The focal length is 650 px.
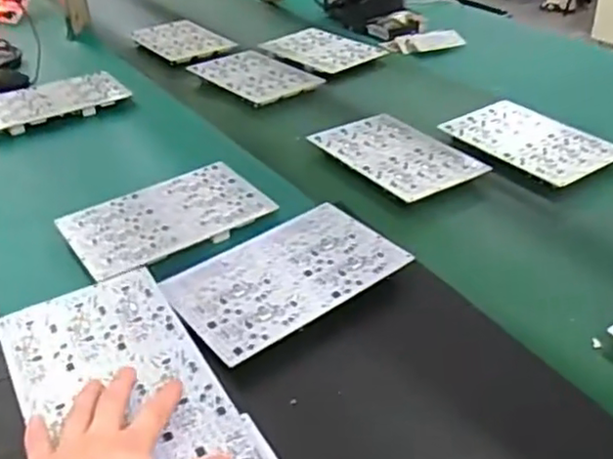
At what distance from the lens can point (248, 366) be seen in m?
0.526

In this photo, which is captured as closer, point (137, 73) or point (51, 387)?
point (51, 387)

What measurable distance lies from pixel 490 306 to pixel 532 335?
5.7 cm

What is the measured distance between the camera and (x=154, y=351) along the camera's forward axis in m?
0.536

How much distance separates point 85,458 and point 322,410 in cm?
17.3

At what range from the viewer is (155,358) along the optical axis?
20.82 inches

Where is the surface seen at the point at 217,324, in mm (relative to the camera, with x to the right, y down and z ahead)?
(-76, 82, 559)

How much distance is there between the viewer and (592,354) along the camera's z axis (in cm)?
54.3

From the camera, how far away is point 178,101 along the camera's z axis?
996 millimetres

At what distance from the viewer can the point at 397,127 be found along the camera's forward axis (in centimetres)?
87.3

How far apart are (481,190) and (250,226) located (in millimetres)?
277

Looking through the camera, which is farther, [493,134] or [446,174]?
[493,134]

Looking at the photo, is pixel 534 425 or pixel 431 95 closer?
pixel 534 425

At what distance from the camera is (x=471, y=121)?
34.70 inches

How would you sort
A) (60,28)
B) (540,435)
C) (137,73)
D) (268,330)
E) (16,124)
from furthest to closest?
(60,28) → (137,73) → (16,124) → (268,330) → (540,435)

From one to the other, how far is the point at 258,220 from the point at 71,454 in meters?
0.337

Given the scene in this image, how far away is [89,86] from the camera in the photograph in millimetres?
1026

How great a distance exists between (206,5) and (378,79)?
69.0 centimetres

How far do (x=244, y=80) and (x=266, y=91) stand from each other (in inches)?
2.09

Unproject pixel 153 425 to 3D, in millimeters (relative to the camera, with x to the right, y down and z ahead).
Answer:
(-103, 132, 440)

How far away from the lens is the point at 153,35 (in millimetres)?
1231

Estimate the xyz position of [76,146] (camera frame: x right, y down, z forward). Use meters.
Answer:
(-0.326, -0.119, 0.929)

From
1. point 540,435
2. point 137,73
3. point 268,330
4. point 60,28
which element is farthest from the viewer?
point 60,28
